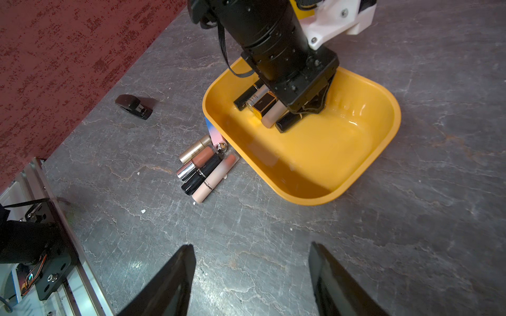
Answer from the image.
[request] Which direction, left or right, aligns the end effector with the yellow metal bucket near <310, 161>? Answer in JSON.
[reply] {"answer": "right"}
[request] What's the range from the camera to the yellow metal bucket near <310, 161> (m)? Answer in JSON.
[reply] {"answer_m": 0.255}
